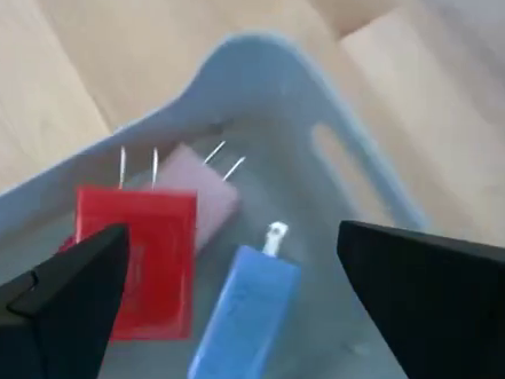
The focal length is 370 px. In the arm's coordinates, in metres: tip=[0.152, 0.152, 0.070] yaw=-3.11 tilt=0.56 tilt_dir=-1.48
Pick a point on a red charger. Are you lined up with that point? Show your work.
Red charger: at (157, 213)
Where the gripper would land: (230, 244)
Error right in the picture ≈ -0.028 m
Error up in the picture ≈ 0.009 m
Picture right, in the arm's axes = (cos(yaw), sin(yaw)) = (cos(-3.11), sin(-3.11)) = (-1.000, -0.032)
Picture up, in the arm's axes = (-sin(yaw), cos(yaw)) = (0.032, -1.000)
Move = error right · picture right + error up · picture up = -0.028 · (-1.000, -0.032) + 0.009 · (0.032, -1.000) = (0.028, -0.008) m
New position = tip + move = (0.152, 0.152) + (0.028, -0.008) = (0.180, 0.144) m
Length of the move = √(0.028² + (-0.008)²) = 0.029 m
Lined up (within 0.02 m)? 0.029 ≥ 0.02, so no
